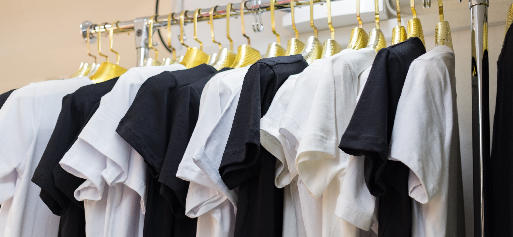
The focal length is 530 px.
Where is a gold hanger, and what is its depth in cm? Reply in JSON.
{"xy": [223, 52], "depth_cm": 109.0}
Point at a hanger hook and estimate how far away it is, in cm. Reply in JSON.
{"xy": [228, 24], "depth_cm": 112.8}
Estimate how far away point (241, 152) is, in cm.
75.1
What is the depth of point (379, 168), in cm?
69.2
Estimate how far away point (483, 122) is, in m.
0.75
